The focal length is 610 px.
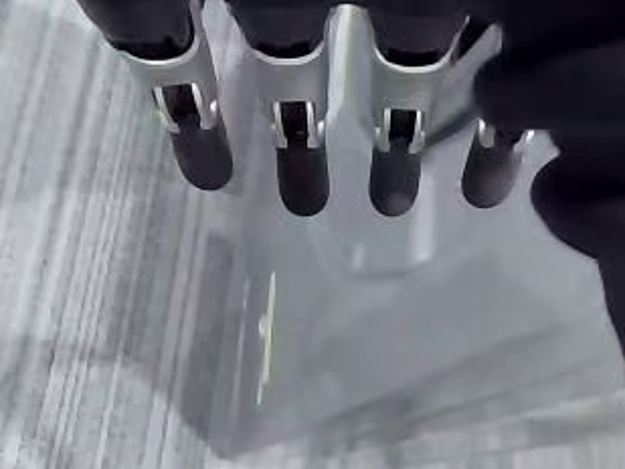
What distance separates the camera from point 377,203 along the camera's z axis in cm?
16.3

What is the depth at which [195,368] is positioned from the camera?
58.0 centimetres

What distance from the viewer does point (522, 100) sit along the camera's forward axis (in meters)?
0.062

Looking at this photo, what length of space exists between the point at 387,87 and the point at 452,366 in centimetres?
17.8

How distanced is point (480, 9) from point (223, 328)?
0.556 meters

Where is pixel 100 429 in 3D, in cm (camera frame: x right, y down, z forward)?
(-17.8, 16.8, 54.8)

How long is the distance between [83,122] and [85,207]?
84 mm

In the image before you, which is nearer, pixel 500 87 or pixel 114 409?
pixel 500 87

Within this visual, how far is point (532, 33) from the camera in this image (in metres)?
0.057

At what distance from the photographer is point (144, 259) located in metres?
0.603

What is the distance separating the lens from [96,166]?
0.622 meters

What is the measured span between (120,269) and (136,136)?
134mm

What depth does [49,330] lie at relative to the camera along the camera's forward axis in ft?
1.861

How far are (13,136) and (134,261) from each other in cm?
15.1

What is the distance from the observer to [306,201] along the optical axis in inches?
6.82

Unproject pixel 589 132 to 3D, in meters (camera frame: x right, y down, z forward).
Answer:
(0.027, -0.010, 0.057)

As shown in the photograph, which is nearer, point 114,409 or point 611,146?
point 611,146

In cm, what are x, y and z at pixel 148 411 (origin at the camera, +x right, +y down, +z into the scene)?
(-14.2, 15.8, 56.1)

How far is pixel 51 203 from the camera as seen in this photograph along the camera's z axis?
0.602m

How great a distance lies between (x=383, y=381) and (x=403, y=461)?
298 mm
